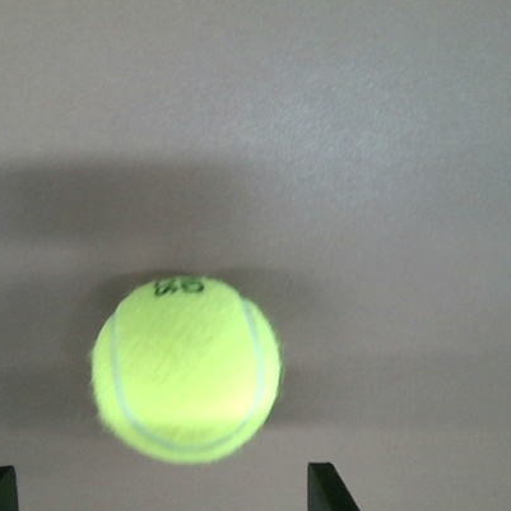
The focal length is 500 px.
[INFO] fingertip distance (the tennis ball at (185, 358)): 0.04 m
